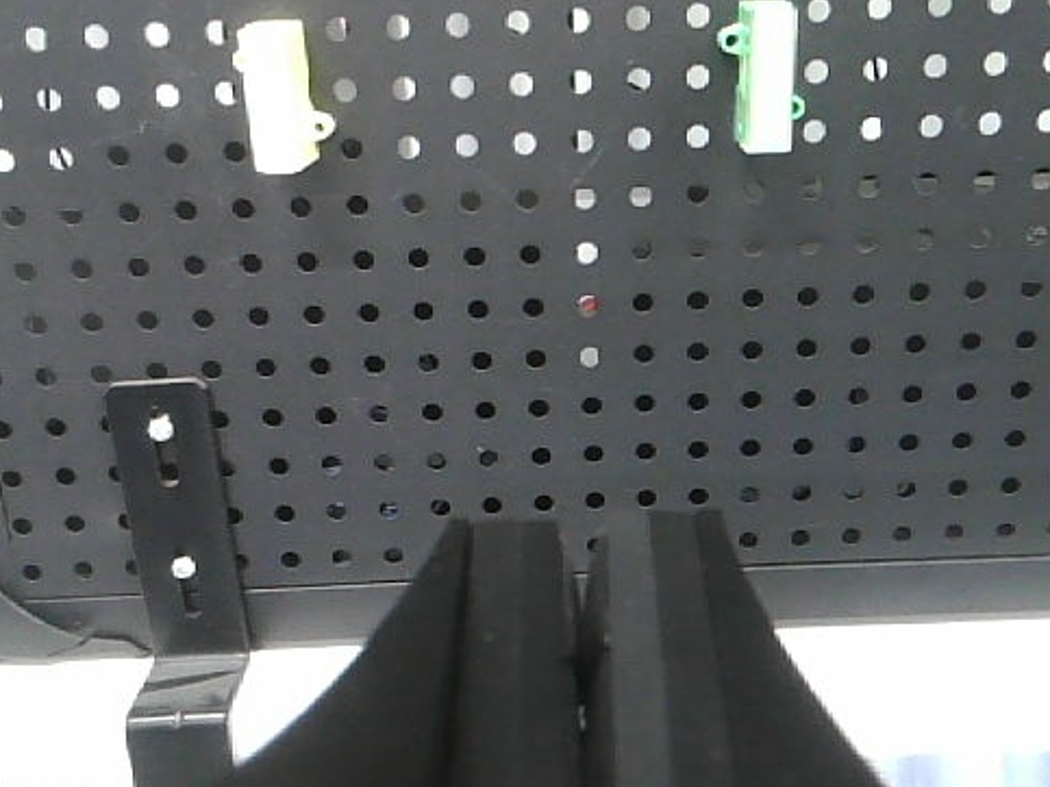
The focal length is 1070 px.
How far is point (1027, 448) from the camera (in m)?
0.332
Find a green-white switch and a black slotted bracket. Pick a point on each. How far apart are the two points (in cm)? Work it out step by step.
Green-white switch: pixel (761, 38), depth ≈ 27.6 cm
Black slotted bracket: pixel (964, 351), depth ≈ 32.2 cm
Offset in the image plane ≈ 10.7 cm
Depth offset = 32.2 − 27.6 = 4.6 cm
Distance = √(offset in the image plane² + depth offset²) = √(10.7² + 4.6²) = 11.6 cm
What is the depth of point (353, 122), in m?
0.297
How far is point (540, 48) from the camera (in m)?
0.293
